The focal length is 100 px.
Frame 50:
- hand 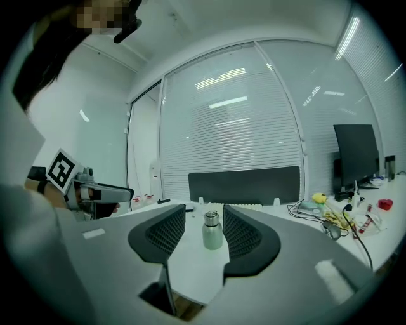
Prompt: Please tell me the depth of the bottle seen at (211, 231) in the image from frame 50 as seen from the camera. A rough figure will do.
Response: about 27 cm

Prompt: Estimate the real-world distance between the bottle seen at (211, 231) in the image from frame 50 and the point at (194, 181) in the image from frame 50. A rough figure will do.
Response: about 48 cm

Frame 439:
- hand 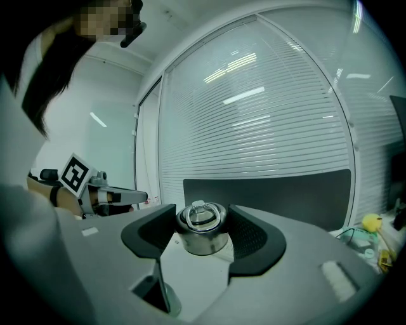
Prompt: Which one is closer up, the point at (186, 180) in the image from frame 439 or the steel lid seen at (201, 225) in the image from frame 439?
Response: the steel lid seen at (201, 225) in the image from frame 439

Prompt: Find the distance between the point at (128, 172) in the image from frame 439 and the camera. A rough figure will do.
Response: about 129 cm

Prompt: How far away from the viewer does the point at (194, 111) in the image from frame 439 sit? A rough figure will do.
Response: about 59 cm

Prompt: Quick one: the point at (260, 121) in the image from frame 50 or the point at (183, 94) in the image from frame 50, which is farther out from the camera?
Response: the point at (183, 94) in the image from frame 50

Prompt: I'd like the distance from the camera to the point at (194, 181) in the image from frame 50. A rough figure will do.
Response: about 74 cm

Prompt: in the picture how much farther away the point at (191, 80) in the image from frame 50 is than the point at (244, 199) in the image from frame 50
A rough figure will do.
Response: about 26 cm

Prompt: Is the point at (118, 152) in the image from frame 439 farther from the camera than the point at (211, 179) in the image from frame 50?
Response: yes

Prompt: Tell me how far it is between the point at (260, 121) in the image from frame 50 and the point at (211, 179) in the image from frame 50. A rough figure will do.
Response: about 54 cm

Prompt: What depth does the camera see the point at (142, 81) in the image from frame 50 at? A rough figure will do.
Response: about 125 cm

